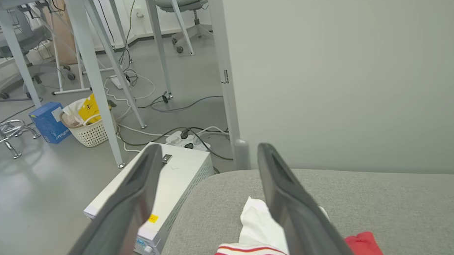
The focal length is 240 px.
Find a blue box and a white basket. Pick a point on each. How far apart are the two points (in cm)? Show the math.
Blue box: pixel (54, 131), depth ≈ 137.0 cm
White basket: pixel (91, 136), depth ≈ 125.4 cm
Offset across the image ≈ 27.2 cm
Depth offset = 137.0 - 125.4 = 11.6 cm
Distance = √(offset across the image² + depth offset²) = √(27.2² + 11.6²) = 29.6 cm
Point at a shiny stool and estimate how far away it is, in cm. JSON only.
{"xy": [10, 128], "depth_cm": 151.1}
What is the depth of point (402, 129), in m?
0.516
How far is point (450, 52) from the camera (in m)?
0.403
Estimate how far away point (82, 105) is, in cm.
136.5
